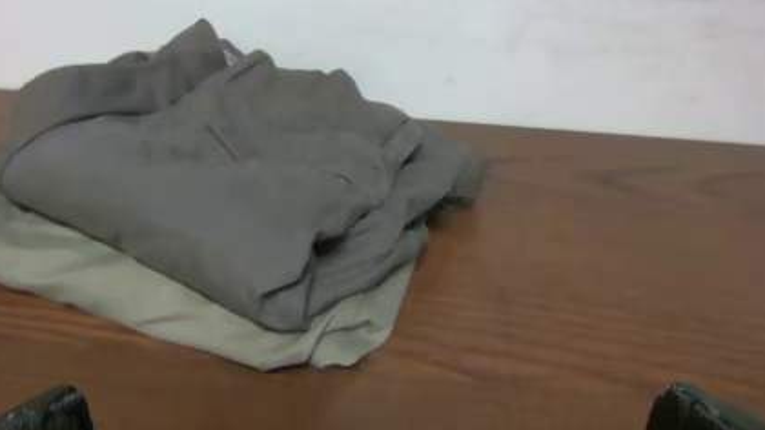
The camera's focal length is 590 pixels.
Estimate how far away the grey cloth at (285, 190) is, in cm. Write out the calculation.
Physical size ≈ 26.7 cm
Edge pixels: (49, 72), (415, 255)
Size in the image = √((415 − 49)² + (255 − 72)²) = 409 px
Depth = focal length × physical size / size in the image = 590 × 26.7 / 409 = 38.5 cm
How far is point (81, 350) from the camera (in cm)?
32.0
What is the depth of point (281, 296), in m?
0.320
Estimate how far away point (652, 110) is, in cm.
59.9
